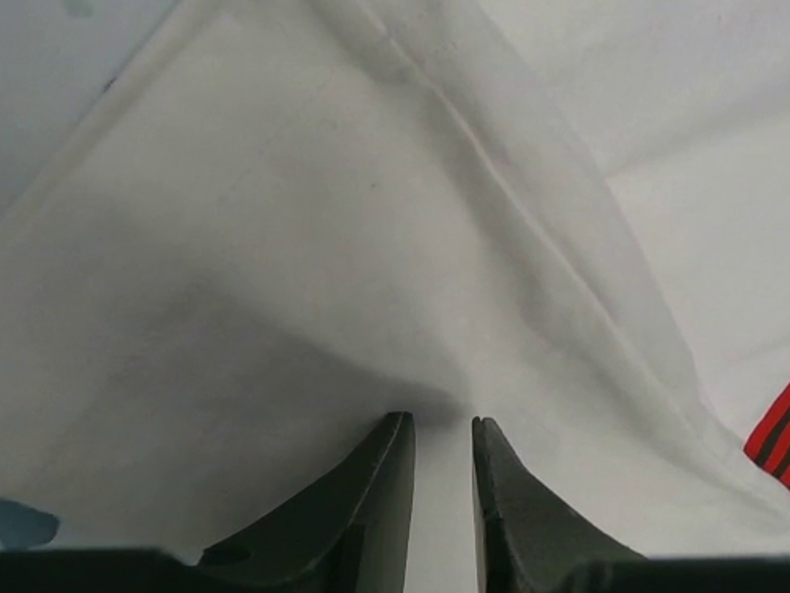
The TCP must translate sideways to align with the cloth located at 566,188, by 3.0 cm right.
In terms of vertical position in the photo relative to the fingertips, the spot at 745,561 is further down.
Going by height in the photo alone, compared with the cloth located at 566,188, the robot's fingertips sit lower.
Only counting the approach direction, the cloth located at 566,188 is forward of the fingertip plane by 4.3 cm.
